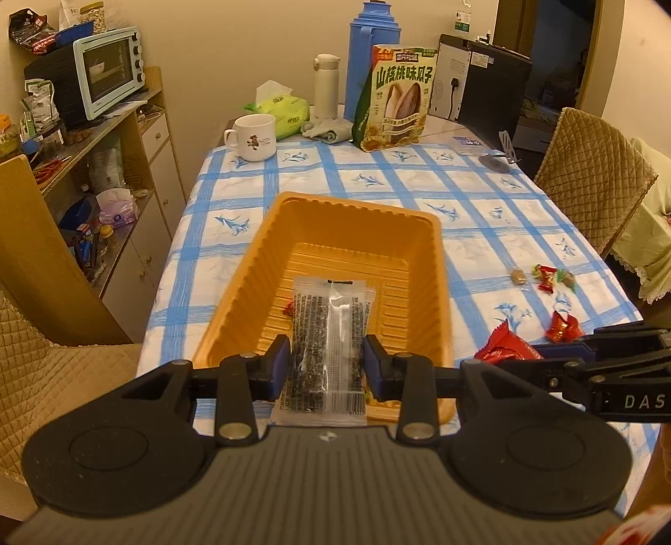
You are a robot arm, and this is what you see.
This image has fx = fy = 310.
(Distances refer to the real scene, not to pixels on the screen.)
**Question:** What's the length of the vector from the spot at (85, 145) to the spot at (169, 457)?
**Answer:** Looks like 93.4 cm.

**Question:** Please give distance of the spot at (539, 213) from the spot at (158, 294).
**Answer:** Just about 70.3 cm.

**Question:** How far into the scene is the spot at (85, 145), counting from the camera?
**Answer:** The spot at (85, 145) sits about 62.4 cm away.

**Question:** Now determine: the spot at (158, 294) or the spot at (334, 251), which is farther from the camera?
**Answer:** Farther: the spot at (334, 251)

